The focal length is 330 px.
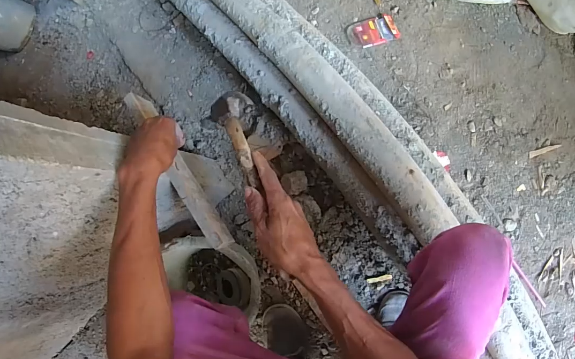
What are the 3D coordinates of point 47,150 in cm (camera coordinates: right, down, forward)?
(-24.8, -2.9, 27.7)

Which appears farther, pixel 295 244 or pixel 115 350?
pixel 295 244

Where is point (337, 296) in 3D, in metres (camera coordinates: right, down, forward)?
(0.057, 0.128, 0.343)

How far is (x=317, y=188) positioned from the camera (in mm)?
747

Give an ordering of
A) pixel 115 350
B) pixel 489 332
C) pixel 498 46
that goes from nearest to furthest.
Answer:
pixel 115 350
pixel 489 332
pixel 498 46

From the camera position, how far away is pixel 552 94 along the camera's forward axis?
2.073 ft

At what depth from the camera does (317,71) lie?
1.912 ft

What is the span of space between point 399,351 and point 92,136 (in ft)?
1.53

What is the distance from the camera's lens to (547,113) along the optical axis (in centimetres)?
63.9

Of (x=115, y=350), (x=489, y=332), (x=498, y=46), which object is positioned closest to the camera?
(x=115, y=350)

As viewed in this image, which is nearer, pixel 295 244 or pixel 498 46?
pixel 295 244

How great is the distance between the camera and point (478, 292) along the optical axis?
0.988ft

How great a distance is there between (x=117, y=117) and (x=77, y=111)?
251 millimetres

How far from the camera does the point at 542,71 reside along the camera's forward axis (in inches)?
25.13

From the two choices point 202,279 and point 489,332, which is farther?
point 202,279

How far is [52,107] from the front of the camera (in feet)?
3.36

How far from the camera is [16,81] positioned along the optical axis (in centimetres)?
114.2

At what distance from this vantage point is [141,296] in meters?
0.31

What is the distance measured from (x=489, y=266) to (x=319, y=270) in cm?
19.2

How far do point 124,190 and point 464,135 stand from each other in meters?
0.72

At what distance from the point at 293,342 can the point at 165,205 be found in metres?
0.40

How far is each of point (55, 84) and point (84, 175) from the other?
1079 millimetres

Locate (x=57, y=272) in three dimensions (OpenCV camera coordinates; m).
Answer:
(-0.399, 0.169, 0.459)
